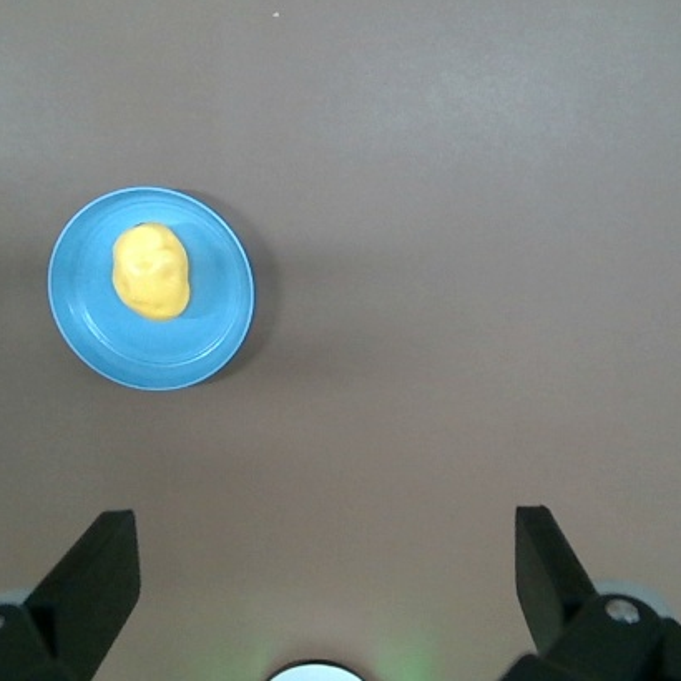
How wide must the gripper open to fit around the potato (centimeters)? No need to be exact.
7 cm.
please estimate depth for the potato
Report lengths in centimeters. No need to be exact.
57 cm.
